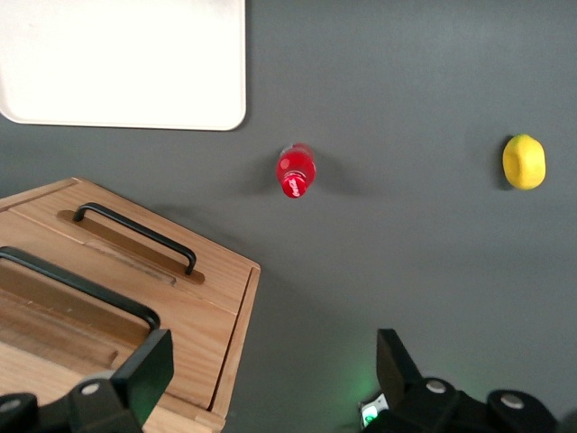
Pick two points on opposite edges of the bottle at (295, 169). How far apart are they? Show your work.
Physical span ~ 4.9 cm
Opposite edges: (276, 173), (314, 167)
Span in pixels = sqrt((314 - 276)**2 + (173 - 167)**2) = 38 px
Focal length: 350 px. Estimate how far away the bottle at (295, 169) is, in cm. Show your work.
Distance from the camera = focal length * physical span / span in pixels = 350 * 4.9 / 38 = 45.1 cm
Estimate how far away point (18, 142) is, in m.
0.544
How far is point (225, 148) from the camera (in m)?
0.545
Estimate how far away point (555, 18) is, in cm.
48.3
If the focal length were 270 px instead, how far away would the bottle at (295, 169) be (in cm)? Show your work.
Distance from the camera = focal length * physical span / span in pixels = 270 * 4.9 / 38 = 34.8 cm
